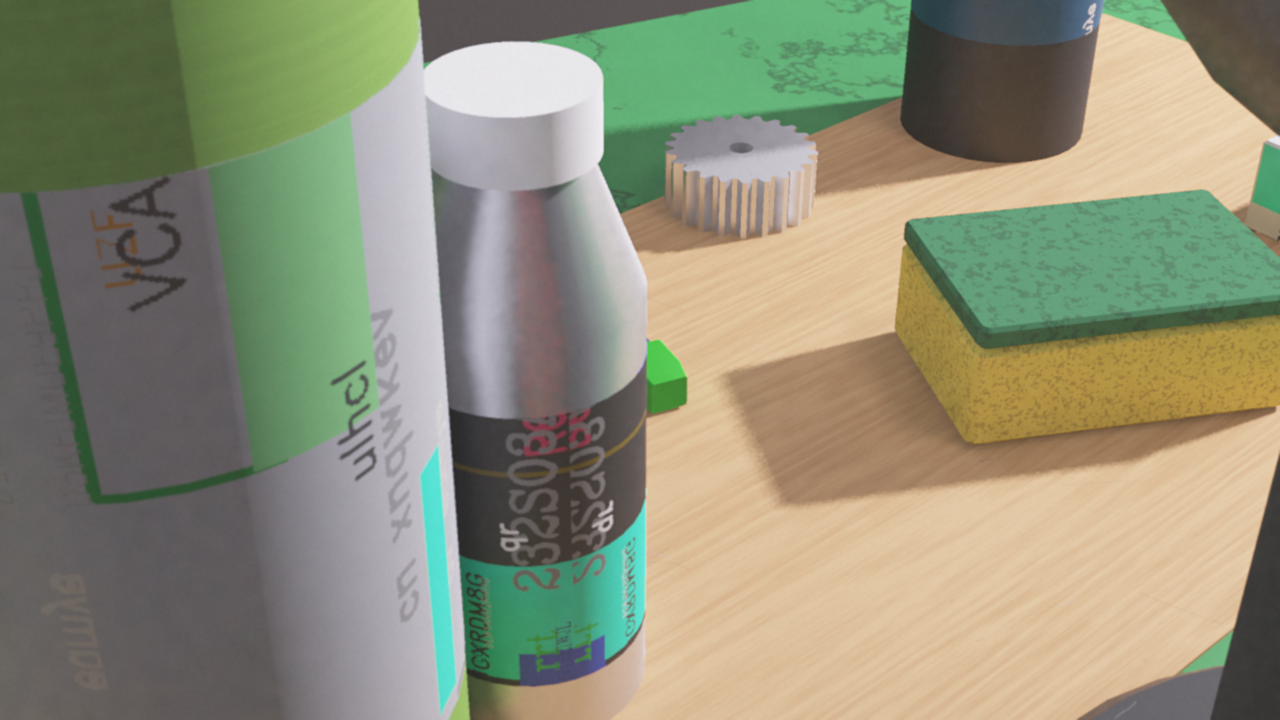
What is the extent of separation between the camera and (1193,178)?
0.535 metres

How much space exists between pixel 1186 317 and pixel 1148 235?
3.5cm

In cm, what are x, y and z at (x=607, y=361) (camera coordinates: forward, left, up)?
(29.2, 0.6, 0.0)

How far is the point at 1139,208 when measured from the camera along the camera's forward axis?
445 millimetres

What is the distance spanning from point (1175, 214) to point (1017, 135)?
10.3 centimetres

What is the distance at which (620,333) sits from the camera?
0.957 feet

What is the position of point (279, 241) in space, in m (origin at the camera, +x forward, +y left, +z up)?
(0.209, 0.044, 0.015)

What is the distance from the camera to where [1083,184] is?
0.531 metres

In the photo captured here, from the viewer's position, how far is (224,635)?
0.768 feet

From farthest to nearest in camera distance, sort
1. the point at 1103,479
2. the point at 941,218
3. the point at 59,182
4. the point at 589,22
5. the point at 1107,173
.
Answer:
the point at 589,22 → the point at 1107,173 → the point at 941,218 → the point at 1103,479 → the point at 59,182

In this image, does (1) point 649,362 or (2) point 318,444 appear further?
(1) point 649,362

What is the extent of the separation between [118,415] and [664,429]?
0.728ft

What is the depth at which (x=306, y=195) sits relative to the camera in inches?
8.26

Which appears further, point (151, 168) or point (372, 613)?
point (372, 613)

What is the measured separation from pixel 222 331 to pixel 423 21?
24.30 inches

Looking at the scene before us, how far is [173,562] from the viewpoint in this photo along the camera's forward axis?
22.5 cm

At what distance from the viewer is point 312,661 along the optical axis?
0.245 metres

